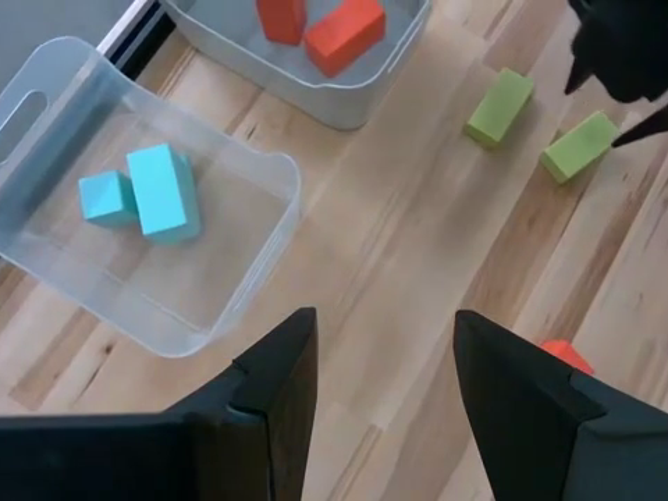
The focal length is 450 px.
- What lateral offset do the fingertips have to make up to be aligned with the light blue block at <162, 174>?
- Left 14.1 centimeters
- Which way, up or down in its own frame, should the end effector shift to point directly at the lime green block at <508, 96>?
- Up
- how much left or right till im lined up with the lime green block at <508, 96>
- Right 10.8 centimeters
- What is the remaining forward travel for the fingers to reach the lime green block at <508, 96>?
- 28.0 centimeters
